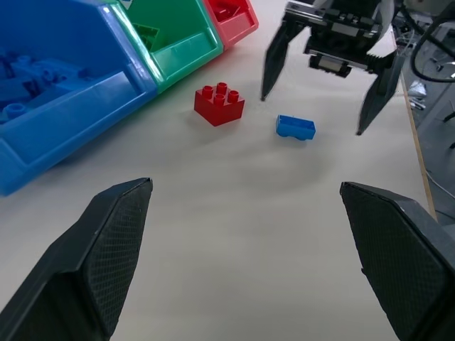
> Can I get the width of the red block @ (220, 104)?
I'd say 3.9 centimetres.
